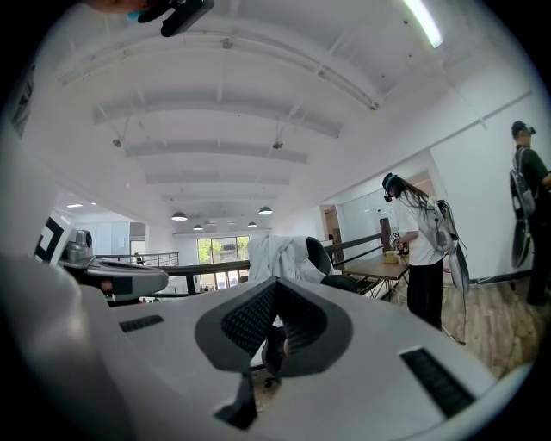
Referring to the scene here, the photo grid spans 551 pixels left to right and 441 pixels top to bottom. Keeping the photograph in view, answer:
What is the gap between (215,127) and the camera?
2.584 meters

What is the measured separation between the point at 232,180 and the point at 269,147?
201.0 centimetres

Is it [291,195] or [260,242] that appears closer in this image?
[260,242]

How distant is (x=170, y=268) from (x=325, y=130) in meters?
3.927

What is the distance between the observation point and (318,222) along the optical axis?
187.07 inches

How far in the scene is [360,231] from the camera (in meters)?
4.656

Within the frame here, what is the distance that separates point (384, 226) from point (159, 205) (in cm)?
790.9

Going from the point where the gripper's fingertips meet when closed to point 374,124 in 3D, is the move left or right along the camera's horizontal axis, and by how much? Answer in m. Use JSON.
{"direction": "right", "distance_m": 2.090}

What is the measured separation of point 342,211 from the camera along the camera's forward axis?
213.50 inches

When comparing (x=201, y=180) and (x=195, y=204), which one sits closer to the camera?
(x=201, y=180)

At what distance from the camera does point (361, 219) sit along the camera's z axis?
4584 millimetres

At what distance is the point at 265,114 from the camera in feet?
7.476

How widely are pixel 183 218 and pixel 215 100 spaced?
3776mm

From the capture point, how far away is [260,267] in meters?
0.382

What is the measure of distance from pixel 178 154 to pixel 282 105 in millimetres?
3209

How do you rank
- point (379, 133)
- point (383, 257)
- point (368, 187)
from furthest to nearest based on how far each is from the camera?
point (368, 187) → point (379, 133) → point (383, 257)

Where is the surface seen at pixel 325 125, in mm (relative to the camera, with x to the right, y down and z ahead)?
(1186, -2267, 2798)

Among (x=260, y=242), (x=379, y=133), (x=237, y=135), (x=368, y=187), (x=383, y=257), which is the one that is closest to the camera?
(x=260, y=242)

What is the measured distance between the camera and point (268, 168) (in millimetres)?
4605

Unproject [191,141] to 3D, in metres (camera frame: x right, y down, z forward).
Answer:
(-2.335, -1.961, 2.821)

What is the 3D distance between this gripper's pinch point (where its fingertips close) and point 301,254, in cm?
31.1

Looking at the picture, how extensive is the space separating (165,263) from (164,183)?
4.028 metres

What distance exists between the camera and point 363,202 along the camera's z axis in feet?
14.486

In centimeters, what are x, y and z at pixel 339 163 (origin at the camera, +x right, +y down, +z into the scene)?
(166.9, -139.6, 319.1)

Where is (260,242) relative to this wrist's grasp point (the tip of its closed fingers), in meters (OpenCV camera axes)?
(-0.056, 0.046, 0.343)

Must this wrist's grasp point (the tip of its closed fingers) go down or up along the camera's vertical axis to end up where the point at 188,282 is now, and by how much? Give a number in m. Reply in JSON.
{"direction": "down", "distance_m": 0.507}
